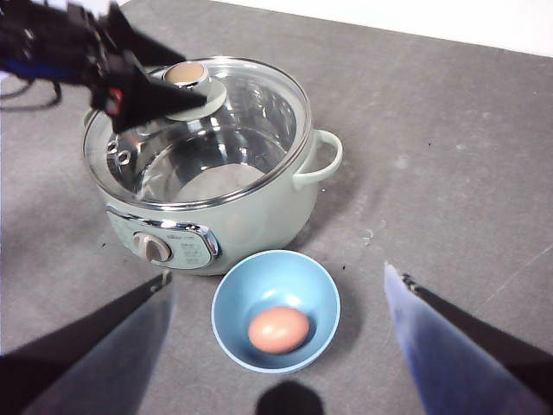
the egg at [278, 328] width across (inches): 2.3
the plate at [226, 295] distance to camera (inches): 15.3
